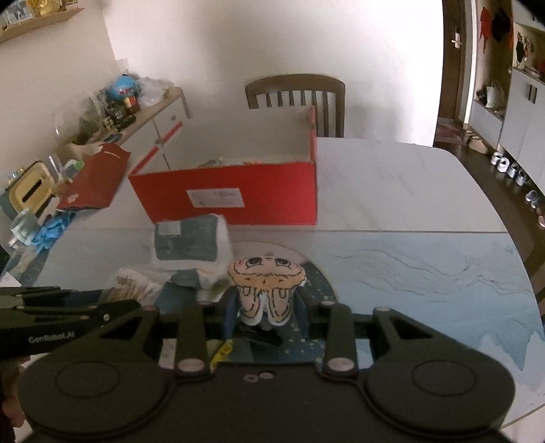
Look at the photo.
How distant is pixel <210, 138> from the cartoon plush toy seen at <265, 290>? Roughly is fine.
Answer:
0.45 m.
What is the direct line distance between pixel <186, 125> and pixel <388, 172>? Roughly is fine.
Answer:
0.42 m.
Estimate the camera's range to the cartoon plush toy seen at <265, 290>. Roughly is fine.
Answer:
0.14 m.
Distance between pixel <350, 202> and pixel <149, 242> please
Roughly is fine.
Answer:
0.34 m.
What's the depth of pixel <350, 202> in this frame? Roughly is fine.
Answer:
0.39 m.
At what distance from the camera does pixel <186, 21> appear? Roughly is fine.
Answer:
0.83 m.
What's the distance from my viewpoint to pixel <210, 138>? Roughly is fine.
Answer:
0.51 m.
